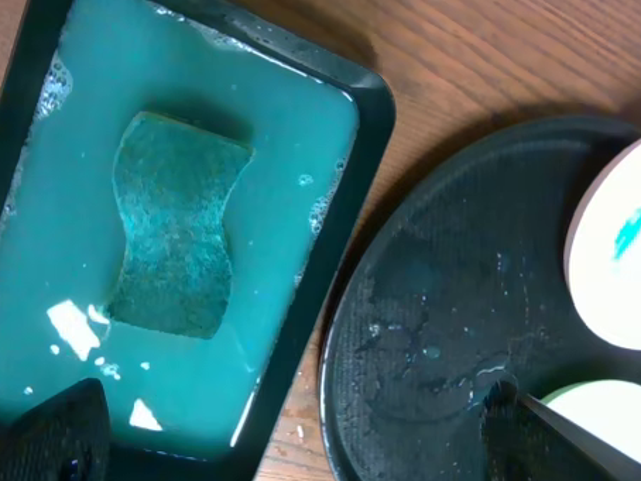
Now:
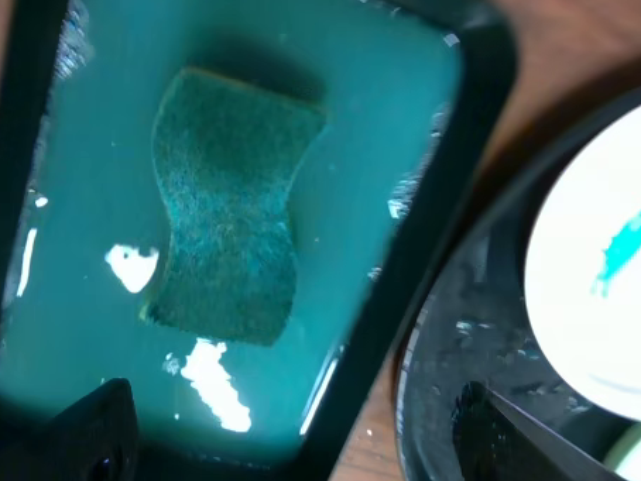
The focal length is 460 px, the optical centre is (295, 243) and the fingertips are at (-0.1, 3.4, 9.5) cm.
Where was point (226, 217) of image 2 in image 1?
[173, 228]
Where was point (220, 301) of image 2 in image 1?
[167, 299]
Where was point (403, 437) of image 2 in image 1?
[327, 430]
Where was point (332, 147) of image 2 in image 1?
[259, 174]
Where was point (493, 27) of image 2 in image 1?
[375, 88]
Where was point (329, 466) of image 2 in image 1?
[258, 459]
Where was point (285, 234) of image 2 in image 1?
[221, 245]
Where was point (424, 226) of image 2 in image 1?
[333, 239]
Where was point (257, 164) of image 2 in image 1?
[198, 186]
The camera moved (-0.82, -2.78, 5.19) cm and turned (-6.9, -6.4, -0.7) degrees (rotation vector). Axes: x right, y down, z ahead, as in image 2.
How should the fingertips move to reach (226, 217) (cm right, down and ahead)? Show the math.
In image 1: (173, 228)
Lens distortion: small
With the camera's turn undone = (173, 228) rotated by (6.9, 6.4, 0.7) degrees = (226, 172)
Shift in y = 172 - 217 = -45 px
Pixels from centre = 172 - 243 = -71 px
Depth = (focal length · move down - pixels from centre · move ahead) / shift = (460 · (-2.78) - (-71) · 5.19) / (-45) = (-1278.8 - (-368.49)) / (-45) = -910.31 / (-45) = 20.2 cm
Right of the camera = (x - centre x) · depth / focal length = (226 - 295) · 20.2 / 460 = -3.0 cm
Down from the camera = (y - centre y) · depth / focal length = (217 - 243) · 20.2 / 460 = -1.1 cm
Offset = (right, down, depth) - fingertips = (-3.0, -1.1, 20.2) - (-0.1, 3.4, 9.5) = (-2.9, -4.5, 10.7) cm
Would closing now pinch that exact spot? no
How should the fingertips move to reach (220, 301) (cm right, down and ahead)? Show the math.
In image 1: (167, 299)
Lens distortion: small
With the camera's turn undone = (167, 299) rotated by (6.9, 6.4, 0.7) degrees = (221, 241)
Shift in y = 241 - 301 = -60 px
Pixels from centre = 241 - 243 = -2 px
Depth = (focal length · move down - pixels from centre · move ahead) / shift = (460 · (-2.78) - (-2) · 5.19) / (-60) = (-1278.8 - (-10.38)) / (-60) = -1268.42 / (-60) = 21.1 cm
Right of the camera = (x - centre x) · depth / focal length = (220 - 295) · 21.1 / 460 = -3.4 cm
Down from the camera = (y - centre y) · depth / focal length = (301 - 243) · 21.1 / 460 = 2.7 cm
Offset = (right, down, depth) - fingertips = (-3.4, 2.7, 21.1) - (-0.1, 3.4, 9.5) = (-3.3, -0.7, 11.6) cm
Would closing now pinch that exact spot? no
